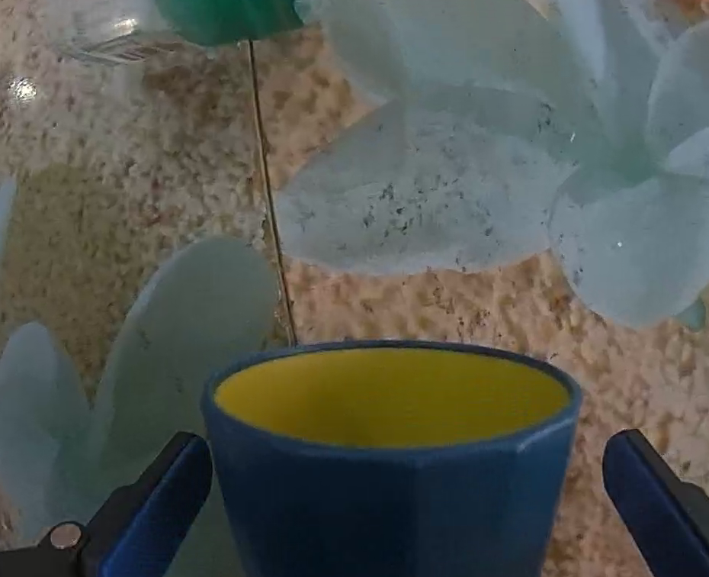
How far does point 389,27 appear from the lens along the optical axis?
135 millimetres

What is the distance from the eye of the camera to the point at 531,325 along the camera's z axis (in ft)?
0.418

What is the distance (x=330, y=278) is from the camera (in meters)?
0.136

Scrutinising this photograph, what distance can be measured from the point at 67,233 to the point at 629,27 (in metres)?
0.215

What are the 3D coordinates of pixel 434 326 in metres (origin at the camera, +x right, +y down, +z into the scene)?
(0.023, 0.011, 0.132)

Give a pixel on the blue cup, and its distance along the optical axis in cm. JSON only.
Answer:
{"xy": [397, 551], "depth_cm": 6.2}

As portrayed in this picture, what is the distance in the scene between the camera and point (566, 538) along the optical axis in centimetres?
12.4

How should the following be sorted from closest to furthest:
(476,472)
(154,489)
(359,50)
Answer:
(476,472) < (154,489) < (359,50)

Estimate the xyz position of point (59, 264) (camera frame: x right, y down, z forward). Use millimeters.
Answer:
(-113, -10, 153)

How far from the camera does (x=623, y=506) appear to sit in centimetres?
8.9

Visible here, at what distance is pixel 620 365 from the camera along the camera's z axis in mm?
123

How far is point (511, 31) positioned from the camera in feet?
0.422

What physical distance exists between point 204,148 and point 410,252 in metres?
0.075

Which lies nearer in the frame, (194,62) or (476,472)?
(476,472)

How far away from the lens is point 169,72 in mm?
146

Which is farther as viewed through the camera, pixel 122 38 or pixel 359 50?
pixel 359 50

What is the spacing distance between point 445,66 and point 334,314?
0.275ft

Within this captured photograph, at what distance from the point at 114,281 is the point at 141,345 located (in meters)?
0.024
